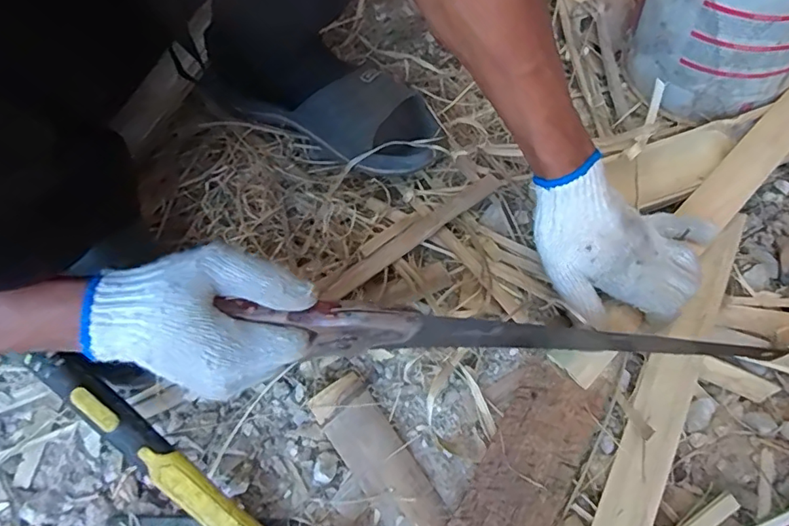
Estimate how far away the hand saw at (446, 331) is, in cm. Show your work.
Edge pixels: (228, 316), (788, 353)
True size ≈ 40.0 cm
Size in pixels = √((788 − 228)² + (353 − 316)²) = 561 px
Focal length ≈ 520 px
Distance from the camera = focal length × true size / size in pixels = 520 × 40.0 / 561 = 37.1 cm
